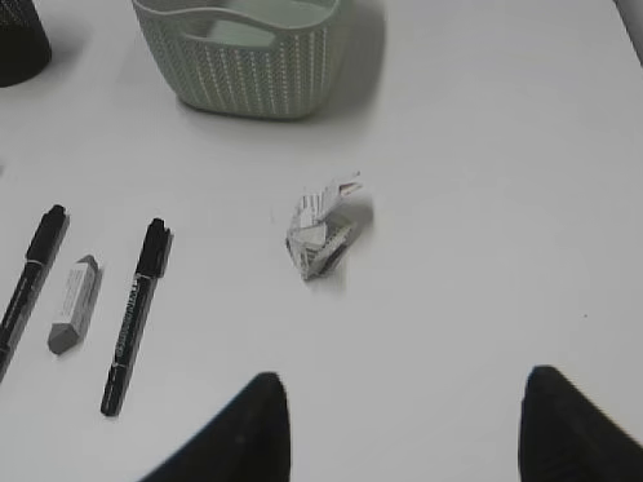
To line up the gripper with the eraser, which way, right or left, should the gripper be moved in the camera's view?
left
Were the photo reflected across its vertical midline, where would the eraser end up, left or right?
right
